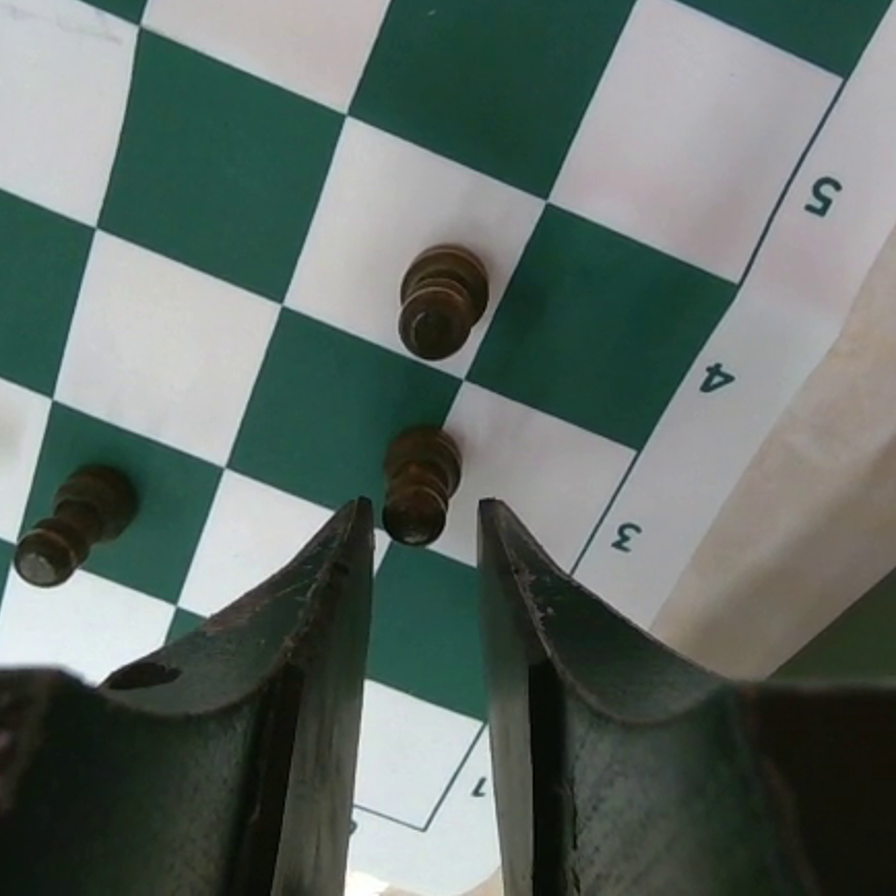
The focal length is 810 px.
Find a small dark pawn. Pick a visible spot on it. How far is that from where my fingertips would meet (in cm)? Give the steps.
Where the fingertips would meet: pixel (425, 517), depth ≈ 14.9 cm
Small dark pawn: pixel (96, 504), depth ≈ 15.8 cm
Ahead = object depth - fingertip depth = 15.8 - 14.9 = 0.9 cm
Right of the fingertips ≈ -6.5 cm
Down from the fingertips ≈ -0.1 cm
Straight-line distance = √(ahead² + right² + down²) = √(0.9² + (-6.5)² + (-0.1)²) = 6.6 cm
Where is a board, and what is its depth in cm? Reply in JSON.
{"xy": [122, 164], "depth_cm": 14.4}
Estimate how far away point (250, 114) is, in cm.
13.9
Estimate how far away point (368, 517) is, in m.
0.14
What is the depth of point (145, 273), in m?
0.15
